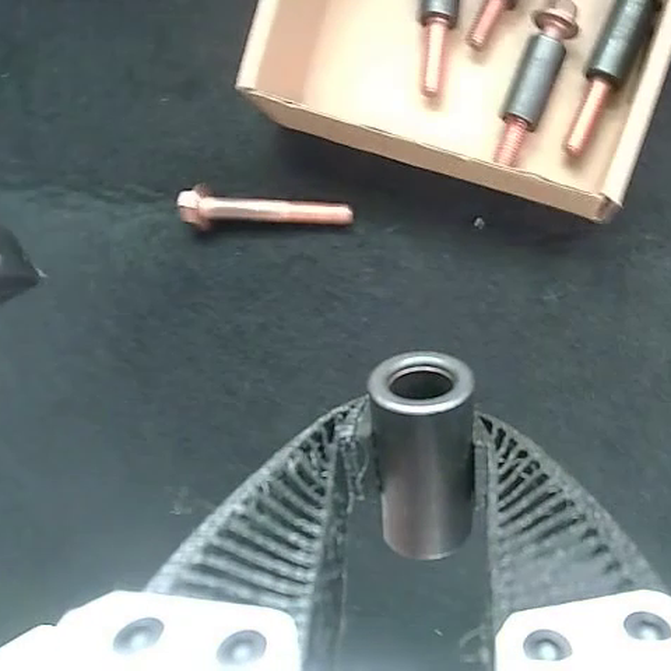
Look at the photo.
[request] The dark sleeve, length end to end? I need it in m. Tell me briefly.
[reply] Estimated 0.042m.
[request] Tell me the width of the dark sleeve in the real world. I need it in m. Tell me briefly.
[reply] I'd put it at 0.019m.
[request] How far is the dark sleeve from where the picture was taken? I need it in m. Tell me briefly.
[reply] Somewhere near 0.118m.
